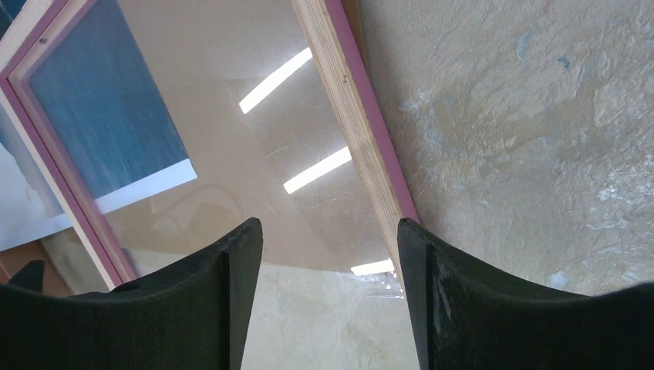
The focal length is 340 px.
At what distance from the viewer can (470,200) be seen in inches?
6.82

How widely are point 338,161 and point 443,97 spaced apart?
67mm

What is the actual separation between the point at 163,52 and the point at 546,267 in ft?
0.88

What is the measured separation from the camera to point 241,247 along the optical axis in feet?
0.37

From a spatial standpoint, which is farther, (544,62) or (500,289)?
(544,62)

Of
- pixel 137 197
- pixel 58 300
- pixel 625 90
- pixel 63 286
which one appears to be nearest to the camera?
pixel 58 300

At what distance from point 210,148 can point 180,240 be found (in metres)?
0.10

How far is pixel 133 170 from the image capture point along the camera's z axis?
0.947 feet

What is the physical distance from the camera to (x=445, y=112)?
0.16 metres

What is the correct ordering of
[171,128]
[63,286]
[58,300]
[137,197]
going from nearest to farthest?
[58,300]
[171,128]
[137,197]
[63,286]

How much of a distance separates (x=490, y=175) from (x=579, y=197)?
39 mm

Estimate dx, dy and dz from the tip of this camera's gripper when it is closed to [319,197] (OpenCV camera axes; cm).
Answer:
(-0.7, -1.1, 6.3)

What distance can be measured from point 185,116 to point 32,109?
19.5 cm

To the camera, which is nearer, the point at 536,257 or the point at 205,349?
the point at 205,349

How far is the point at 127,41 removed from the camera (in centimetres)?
23.8

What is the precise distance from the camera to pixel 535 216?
0.531 feet

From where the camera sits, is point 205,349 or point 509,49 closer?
point 205,349

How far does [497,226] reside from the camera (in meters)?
0.17

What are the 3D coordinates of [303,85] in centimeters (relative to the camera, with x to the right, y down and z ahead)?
(-1.7, -6.0, 18.9)

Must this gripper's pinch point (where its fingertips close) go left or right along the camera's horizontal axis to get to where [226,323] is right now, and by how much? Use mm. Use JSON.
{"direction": "left", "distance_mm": 30}

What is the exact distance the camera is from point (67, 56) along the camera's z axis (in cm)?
27.2

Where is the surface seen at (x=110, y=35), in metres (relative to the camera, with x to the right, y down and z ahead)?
(-0.163, -0.114, 0.243)

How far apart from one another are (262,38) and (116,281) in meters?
0.30

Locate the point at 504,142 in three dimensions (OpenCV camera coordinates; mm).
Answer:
(81, -22, 157)

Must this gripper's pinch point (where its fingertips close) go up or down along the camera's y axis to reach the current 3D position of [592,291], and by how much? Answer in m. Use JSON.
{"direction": "down", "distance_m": 0.034}

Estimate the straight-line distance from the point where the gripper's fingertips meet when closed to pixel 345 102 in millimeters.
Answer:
59

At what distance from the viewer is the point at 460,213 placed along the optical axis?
0.18m
